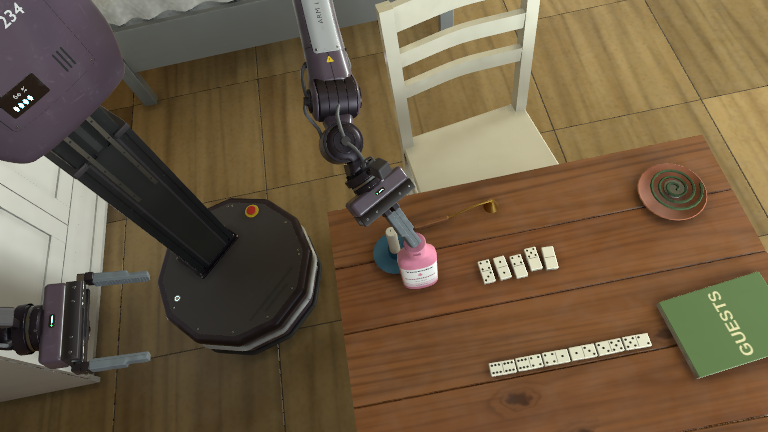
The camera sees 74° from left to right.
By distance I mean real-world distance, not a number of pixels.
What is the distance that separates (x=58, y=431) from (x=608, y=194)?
6.329 feet

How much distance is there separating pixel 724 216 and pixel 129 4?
205.4 centimetres

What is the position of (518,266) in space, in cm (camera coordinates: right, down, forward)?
(28.3, 10.6, 107.8)

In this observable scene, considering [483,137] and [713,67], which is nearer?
[483,137]

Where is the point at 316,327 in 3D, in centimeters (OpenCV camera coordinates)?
(-24.2, 40.0, 184.1)

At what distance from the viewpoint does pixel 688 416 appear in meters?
0.931

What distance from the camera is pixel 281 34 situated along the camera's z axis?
215.9 cm

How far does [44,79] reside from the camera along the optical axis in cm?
75.5

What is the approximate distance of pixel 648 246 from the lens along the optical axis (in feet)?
3.527

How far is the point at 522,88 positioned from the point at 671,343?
0.829 meters

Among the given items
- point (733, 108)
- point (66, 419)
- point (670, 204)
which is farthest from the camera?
point (733, 108)

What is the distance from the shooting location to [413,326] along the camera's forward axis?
1.059m

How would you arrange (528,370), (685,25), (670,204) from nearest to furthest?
(528,370) < (670,204) < (685,25)

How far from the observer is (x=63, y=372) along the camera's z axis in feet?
5.448

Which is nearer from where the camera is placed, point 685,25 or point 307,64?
point 307,64

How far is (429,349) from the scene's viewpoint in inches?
40.75

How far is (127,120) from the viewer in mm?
2362

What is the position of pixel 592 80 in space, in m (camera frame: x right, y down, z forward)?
(0.880, -0.572, 2.164)

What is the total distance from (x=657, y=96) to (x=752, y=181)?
48.0 centimetres

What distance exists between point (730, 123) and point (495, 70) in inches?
37.03

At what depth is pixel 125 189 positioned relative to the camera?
123.6 cm

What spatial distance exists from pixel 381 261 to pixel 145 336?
122.7 centimetres

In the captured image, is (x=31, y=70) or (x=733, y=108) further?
(x=733, y=108)
